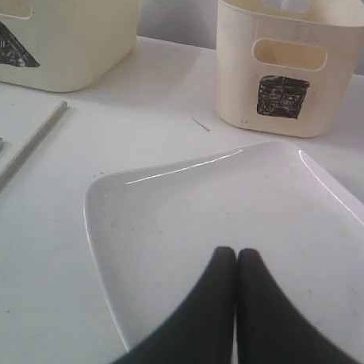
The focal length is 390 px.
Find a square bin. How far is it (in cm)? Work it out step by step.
Pixel: (290, 68)
Endpoints: (216, 66), (354, 66)
Apparent size = 354 − 216 = 138 px
Actual size ≈ 14.6 cm
Depth = focal length × actual size ÷ apparent size = 390 × 14.6 ÷ 138 = 41.3 cm
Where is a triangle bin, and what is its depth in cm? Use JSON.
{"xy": [55, 36], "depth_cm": 43.8}
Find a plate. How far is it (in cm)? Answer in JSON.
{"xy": [302, 211], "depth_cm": 37.7}
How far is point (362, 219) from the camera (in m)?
0.38
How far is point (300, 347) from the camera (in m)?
0.07
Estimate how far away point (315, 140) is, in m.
0.49
